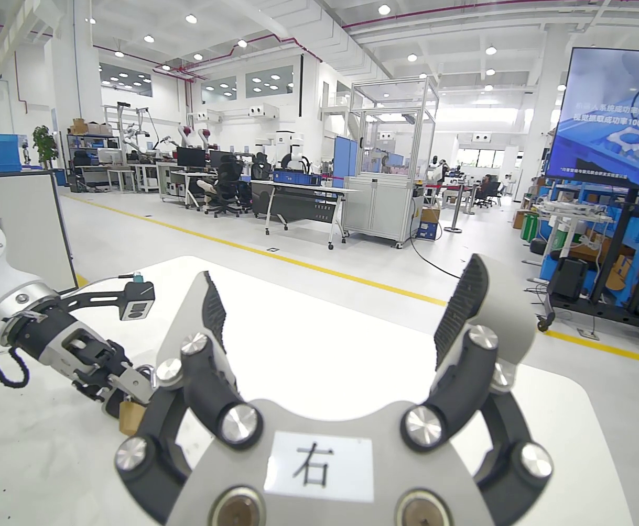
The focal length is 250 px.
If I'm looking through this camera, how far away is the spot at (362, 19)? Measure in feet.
The camera is separated from the spot at (362, 19) by 14.2 ft.
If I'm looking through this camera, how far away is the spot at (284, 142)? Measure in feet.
The camera is separated from the spot at (284, 142) by 15.3 ft.
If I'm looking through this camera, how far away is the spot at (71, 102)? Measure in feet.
The camera is separated from the spot at (71, 102) by 14.1 ft.
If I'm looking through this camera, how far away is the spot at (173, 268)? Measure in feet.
The camera is separated from the spot at (173, 268) by 2.3 ft.
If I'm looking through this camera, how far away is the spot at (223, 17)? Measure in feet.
The camera is separated from the spot at (223, 17) by 14.3 ft.
